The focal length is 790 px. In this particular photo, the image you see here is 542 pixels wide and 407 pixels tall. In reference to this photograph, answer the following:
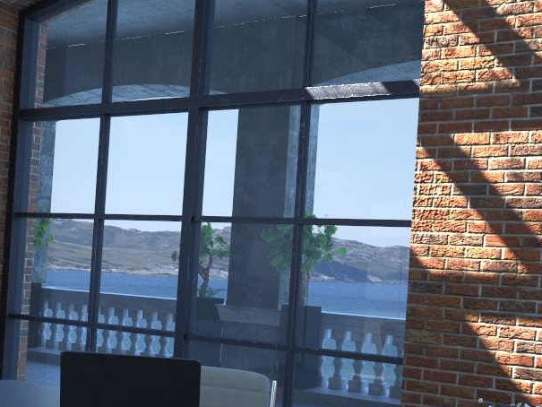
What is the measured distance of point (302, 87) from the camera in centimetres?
528

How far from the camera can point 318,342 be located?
16.6 feet

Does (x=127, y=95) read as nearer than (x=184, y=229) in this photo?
No

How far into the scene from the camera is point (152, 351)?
570 centimetres

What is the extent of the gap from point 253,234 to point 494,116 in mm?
1855

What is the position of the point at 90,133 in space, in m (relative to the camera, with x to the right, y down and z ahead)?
(-1.40, -0.55, 6.20)

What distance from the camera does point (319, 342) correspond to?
506cm

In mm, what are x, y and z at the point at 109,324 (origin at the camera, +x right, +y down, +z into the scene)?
(-1211, 910, 5870)

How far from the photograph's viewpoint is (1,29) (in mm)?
6443

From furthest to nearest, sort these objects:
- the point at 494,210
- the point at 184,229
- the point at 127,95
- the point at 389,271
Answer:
the point at 127,95 > the point at 184,229 > the point at 389,271 > the point at 494,210

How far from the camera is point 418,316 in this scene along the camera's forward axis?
4268 millimetres

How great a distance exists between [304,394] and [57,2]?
12.0 ft

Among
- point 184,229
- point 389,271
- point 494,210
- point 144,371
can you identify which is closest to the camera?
point 144,371

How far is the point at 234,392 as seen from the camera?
128 inches

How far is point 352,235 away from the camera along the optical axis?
5032mm

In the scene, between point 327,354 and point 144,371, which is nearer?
point 144,371

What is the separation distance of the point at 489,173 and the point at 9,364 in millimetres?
4211

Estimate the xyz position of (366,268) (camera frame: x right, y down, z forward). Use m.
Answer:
(0.60, 0.41, 4.96)

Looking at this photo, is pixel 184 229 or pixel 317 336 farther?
pixel 184 229

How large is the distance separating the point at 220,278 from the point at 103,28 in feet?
7.34

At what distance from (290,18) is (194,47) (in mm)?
740

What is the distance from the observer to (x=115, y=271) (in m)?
5.95

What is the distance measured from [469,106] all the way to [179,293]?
2.41 meters
